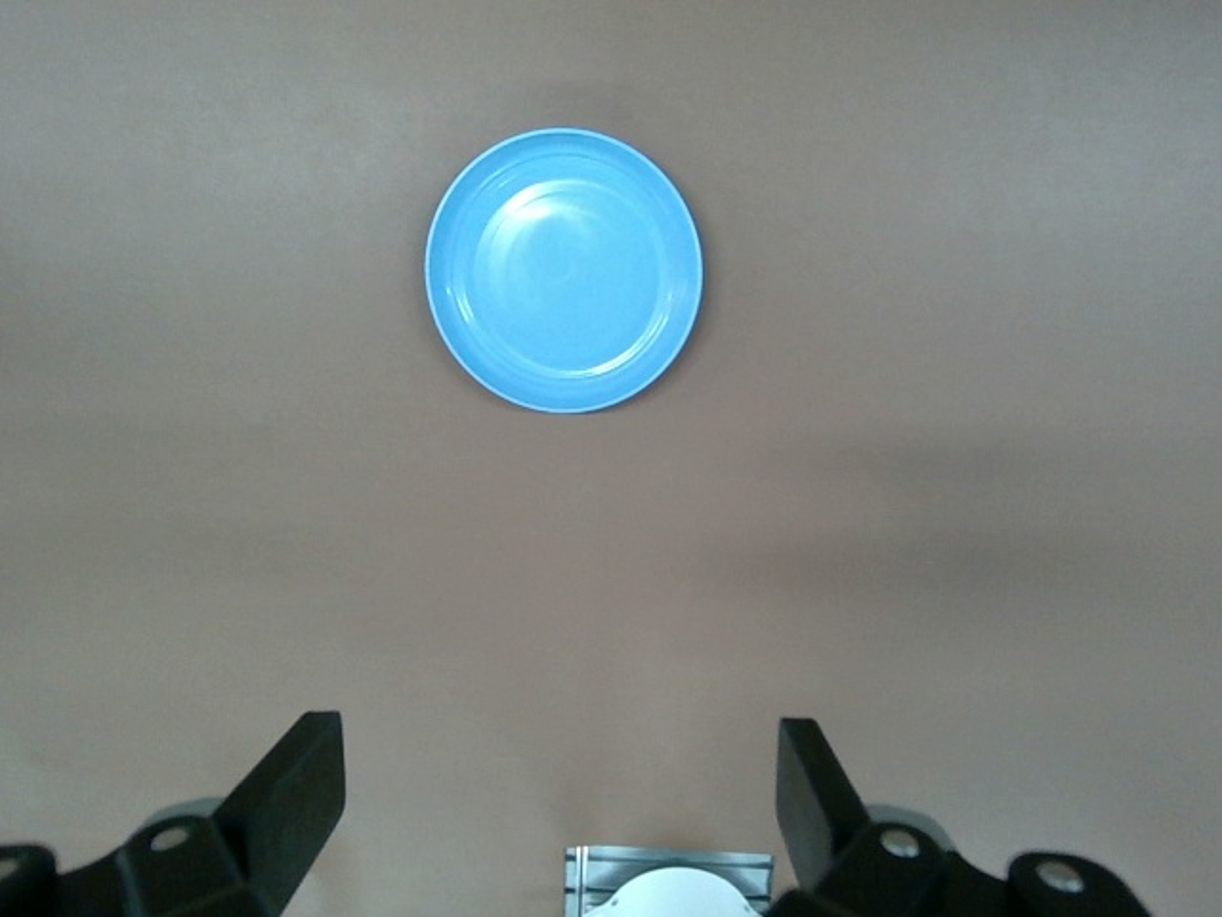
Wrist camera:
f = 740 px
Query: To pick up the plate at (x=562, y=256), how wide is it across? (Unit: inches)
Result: It measures about 7.8 in.
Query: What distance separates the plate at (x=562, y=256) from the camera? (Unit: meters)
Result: Roughly 0.541 m.
